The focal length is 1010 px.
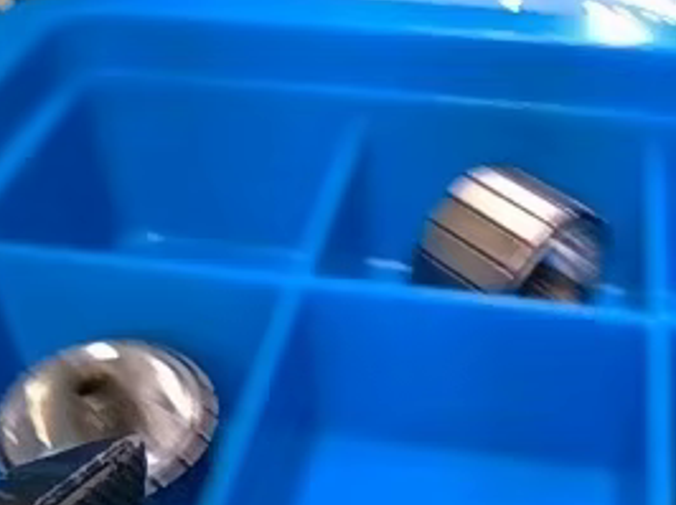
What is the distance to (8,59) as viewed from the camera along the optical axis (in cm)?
17.8

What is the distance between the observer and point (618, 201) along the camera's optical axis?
18.0cm

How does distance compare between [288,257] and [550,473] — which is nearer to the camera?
[550,473]

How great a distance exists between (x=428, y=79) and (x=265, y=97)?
0.097 feet

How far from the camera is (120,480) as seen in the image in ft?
0.302

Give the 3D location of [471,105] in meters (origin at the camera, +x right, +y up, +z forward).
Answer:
(0.023, 0.025, 0.179)

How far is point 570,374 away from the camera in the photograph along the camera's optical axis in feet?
0.498

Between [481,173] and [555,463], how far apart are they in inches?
1.96

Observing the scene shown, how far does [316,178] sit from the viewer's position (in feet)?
0.625

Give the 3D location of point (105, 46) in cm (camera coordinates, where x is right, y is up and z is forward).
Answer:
(-4.2, 3.7, 18.7)

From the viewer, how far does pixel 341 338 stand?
15.7 cm

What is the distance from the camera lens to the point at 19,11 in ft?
0.619

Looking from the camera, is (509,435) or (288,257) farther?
(288,257)

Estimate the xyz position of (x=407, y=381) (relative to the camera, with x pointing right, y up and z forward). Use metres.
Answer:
(0.011, -0.021, 0.158)

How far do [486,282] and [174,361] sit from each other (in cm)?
5.2

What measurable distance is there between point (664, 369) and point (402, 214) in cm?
6.2

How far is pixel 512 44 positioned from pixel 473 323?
0.051 metres

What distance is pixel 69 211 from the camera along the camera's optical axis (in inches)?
7.29

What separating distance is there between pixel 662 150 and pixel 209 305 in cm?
8.2

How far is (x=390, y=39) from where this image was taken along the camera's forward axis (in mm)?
177
